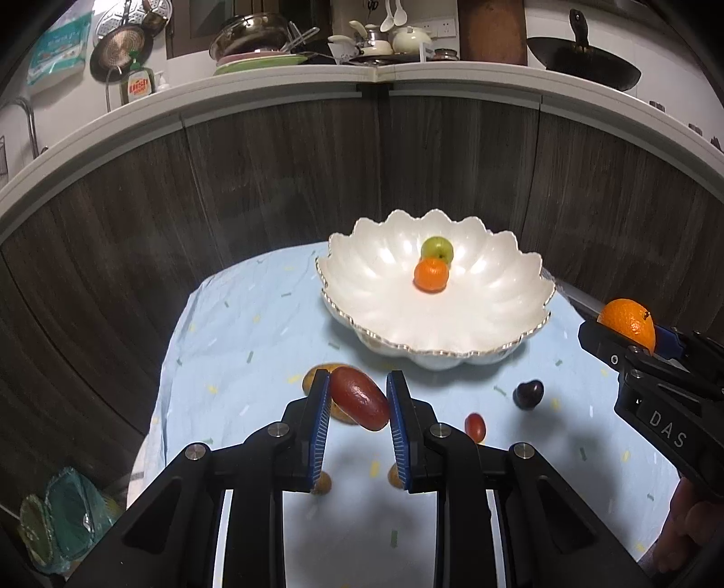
**depth of the dark red oblong fruit @ 360,398
Use cm.**
10.3 centimeters or so.

**Looking at this photo, what's the depth of the dark plum @ 528,394, in cm?**
The camera is 21.6 centimeters from the dark plum @ 528,394.

**Which lies at the greater depth: the small red fruit @ 475,426 or the surface at 249,356?**
The surface at 249,356 is the farther one.

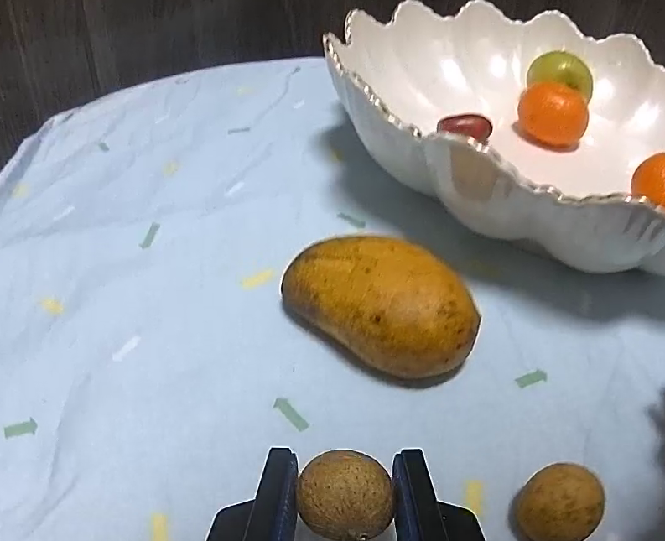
**depth of the small round brown fruit @ 344,494
Use cm.**
10.1 centimeters or so.

**Looking at this photo, what's the depth of the surface at 277,4, in cm?**
The camera is 50.0 centimeters from the surface at 277,4.

**Which lies at the greater depth: the mango @ 380,304 or the surface at 303,197?**
The surface at 303,197 is the farther one.

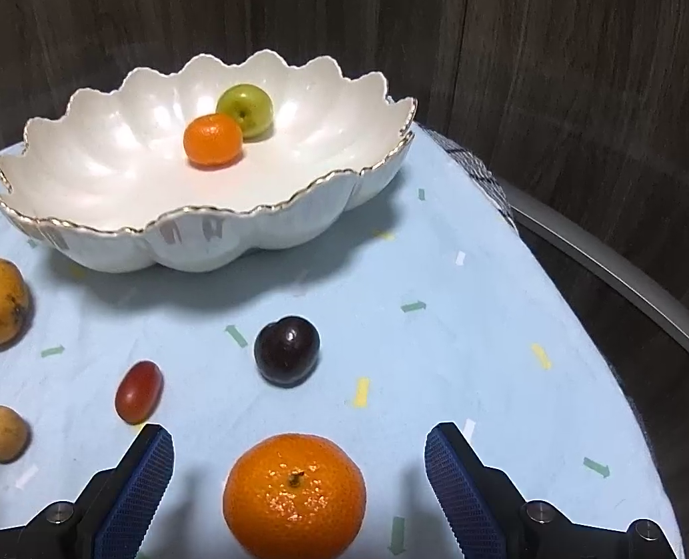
**depth of the white scalloped bowl @ 159,251
Use cm.**
16.3 centimeters or so.

**Looking at this photo, what's the depth of the surface at 165,14, in cm?**
The camera is 46.5 centimeters from the surface at 165,14.

**Which lies at the greater depth: the dark plum @ 285,348 or the surface at 229,172?**
The surface at 229,172 is the farther one.

